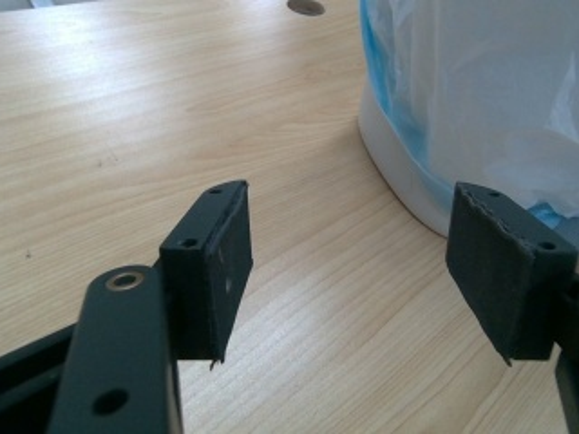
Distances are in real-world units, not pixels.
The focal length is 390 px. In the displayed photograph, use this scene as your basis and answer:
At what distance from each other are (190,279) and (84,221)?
8.20 inches

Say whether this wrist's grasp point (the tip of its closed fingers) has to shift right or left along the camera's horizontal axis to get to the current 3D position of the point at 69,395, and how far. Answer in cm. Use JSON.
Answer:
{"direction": "left", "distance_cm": 4.4}

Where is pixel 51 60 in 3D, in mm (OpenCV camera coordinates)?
(-205, -136, 359)

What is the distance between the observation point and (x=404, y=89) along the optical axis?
239 mm

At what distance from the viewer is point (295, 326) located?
22.6 cm

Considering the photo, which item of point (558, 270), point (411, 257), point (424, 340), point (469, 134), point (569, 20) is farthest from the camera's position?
point (411, 257)

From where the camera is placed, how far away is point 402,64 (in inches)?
9.07

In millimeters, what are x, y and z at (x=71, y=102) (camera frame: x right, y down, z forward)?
(-172, -91, 327)

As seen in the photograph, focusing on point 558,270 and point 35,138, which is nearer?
point 558,270

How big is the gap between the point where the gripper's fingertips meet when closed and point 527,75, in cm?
12.0

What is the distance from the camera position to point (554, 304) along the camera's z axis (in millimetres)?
74

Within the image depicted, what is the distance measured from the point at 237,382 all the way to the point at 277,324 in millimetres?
38

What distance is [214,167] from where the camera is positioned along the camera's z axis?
299 mm

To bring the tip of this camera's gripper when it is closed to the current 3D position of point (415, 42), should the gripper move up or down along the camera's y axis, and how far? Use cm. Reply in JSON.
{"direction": "up", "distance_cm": 8.8}

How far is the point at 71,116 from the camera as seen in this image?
316 mm

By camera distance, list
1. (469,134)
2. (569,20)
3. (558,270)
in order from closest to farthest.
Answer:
1. (558,270)
2. (569,20)
3. (469,134)

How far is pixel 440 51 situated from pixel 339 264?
0.454ft

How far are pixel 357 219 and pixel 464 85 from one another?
123mm

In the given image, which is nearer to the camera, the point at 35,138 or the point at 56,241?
the point at 56,241

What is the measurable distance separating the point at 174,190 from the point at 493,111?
0.206 metres

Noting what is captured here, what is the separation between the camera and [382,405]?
0.202 metres

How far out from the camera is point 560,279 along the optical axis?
2.82 inches

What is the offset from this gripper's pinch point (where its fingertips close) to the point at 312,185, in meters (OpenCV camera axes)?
(0.003, -0.019, 0.191)

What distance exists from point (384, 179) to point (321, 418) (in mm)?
184

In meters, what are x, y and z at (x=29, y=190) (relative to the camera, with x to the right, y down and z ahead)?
(-0.166, -0.017, 0.268)

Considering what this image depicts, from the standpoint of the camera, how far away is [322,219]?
0.911 ft

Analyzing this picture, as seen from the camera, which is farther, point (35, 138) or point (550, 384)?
point (35, 138)
